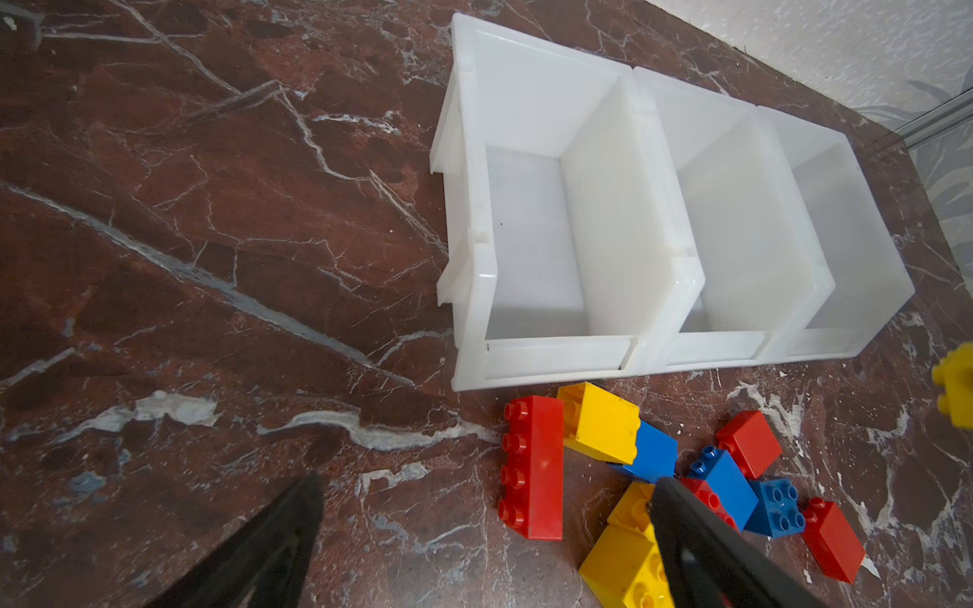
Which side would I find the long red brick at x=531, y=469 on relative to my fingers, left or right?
Right, as far as I can tell.

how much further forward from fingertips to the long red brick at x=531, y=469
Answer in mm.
Looks like 59 millimetres.

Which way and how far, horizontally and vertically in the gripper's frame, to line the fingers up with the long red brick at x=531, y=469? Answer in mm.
Shift 25 millimetres to the right and 62 millimetres down.

